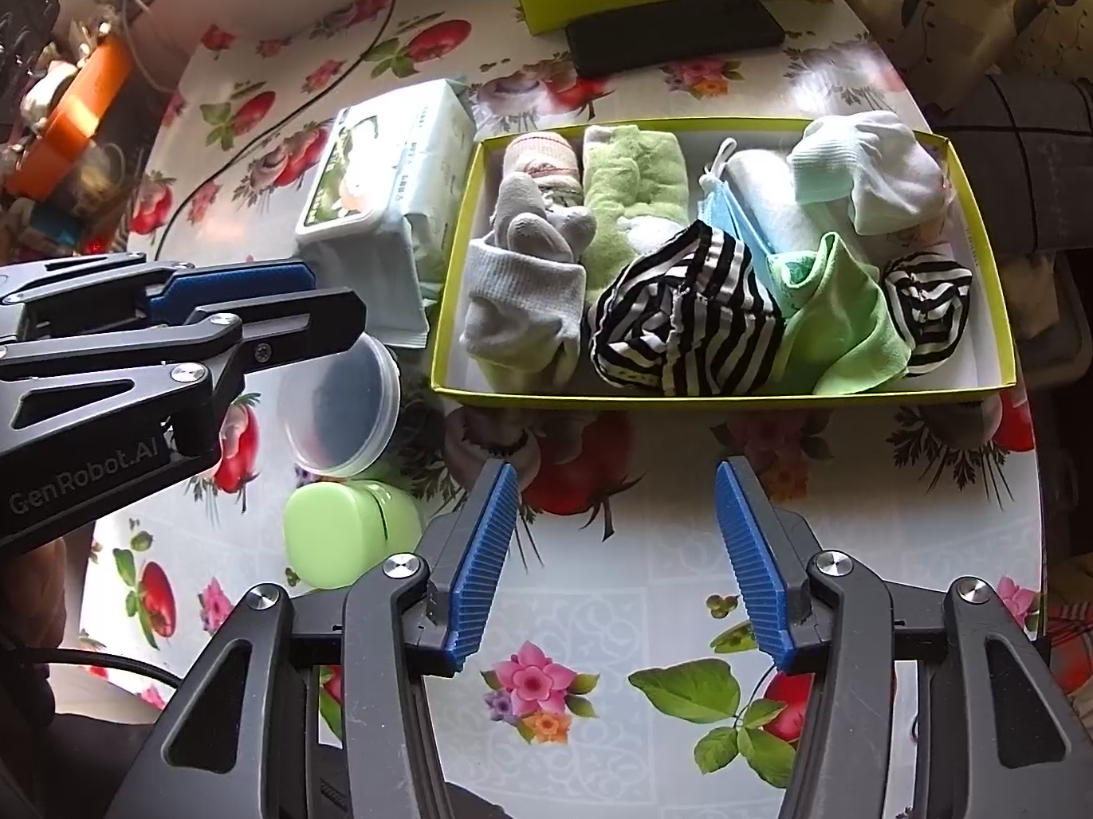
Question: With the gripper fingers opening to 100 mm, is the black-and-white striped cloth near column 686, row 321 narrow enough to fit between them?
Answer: yes

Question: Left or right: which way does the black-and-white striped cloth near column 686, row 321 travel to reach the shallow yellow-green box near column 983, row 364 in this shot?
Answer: right

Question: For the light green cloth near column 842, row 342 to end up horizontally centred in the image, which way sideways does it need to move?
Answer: left

